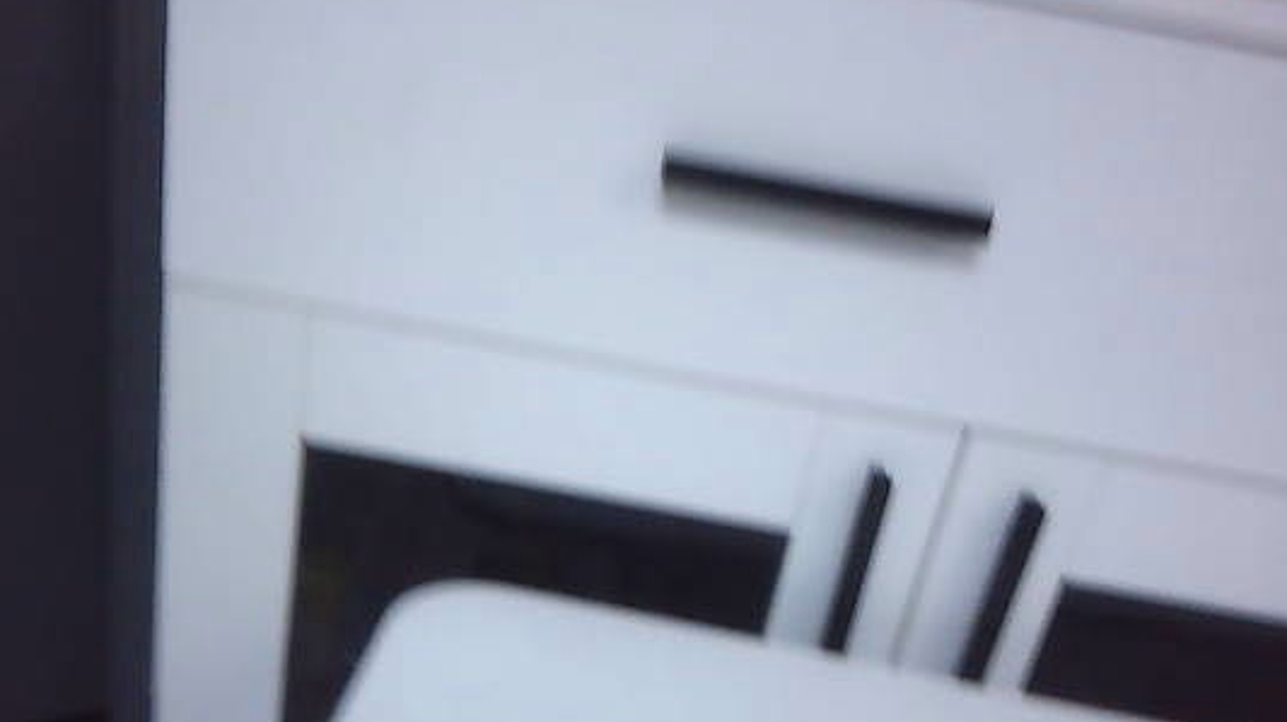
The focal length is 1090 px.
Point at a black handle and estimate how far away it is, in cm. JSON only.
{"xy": [947, 223], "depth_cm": 49.0}
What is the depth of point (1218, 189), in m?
0.492
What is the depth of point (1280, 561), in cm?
55.9
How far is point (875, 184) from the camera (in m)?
0.500
